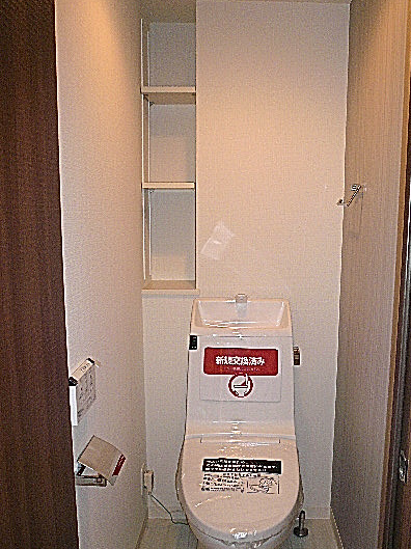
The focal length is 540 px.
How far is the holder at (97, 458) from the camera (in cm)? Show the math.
Edge pixels: (103, 439), (76, 486)
True size ≈ 13.6 cm
Size in pixels = √((103 − 76)² + (486 − 439)²) = 54 px
Depth = focal length × true size / size in pixels = 540 × 13.6 / 54 = 136.0 cm
